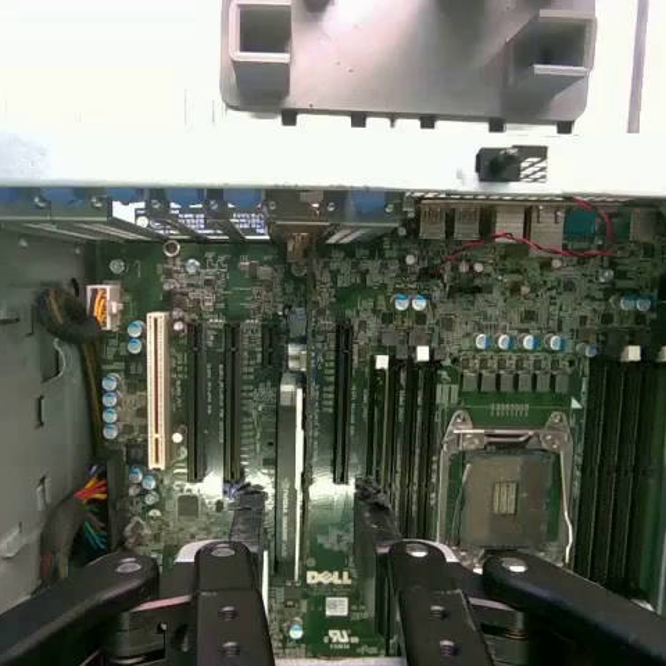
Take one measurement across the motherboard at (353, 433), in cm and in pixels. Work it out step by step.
True size ~ 27.9 cm
Opposite edges: (107, 457), (601, 410)
Apparent size = sqrt((601 - 107)**2 + (457 - 410)**2) = 496 px
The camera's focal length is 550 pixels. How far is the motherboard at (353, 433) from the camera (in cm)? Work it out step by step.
Depth = focal length * true size / apparent size = 550 * 27.9 / 496 = 30.9 cm
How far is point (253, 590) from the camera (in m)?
0.090
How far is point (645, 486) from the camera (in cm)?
31.2
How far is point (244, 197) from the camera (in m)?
0.181
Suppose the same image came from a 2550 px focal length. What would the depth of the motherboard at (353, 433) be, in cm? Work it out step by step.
Depth = focal length * true size / apparent size = 2550 * 27.9 / 496 = 143.4 cm
